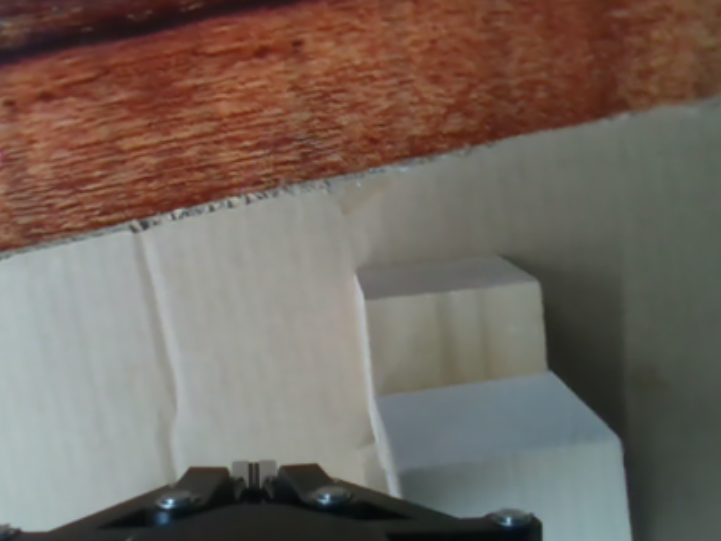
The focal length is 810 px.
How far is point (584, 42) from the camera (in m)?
0.323
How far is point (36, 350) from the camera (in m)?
0.341
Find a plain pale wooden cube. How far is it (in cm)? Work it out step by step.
Pixel: (456, 311)
Edges: (367, 333), (542, 309)
Apparent size = √((542 − 367)² + (333 − 309)²) = 177 px
True size ≈ 5.8 cm
Depth = focal length × true size / apparent size = 810 × 5.8 / 177 = 26.5 cm
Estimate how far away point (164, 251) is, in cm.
33.5
